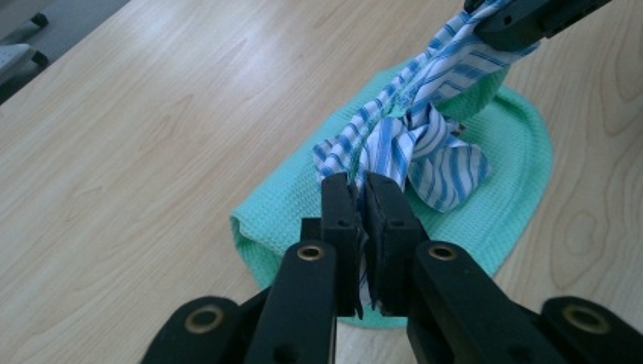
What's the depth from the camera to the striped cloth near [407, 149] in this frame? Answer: 10.1 centimetres
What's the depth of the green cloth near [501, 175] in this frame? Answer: 18.4 centimetres
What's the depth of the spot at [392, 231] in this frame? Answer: 7.0 centimetres
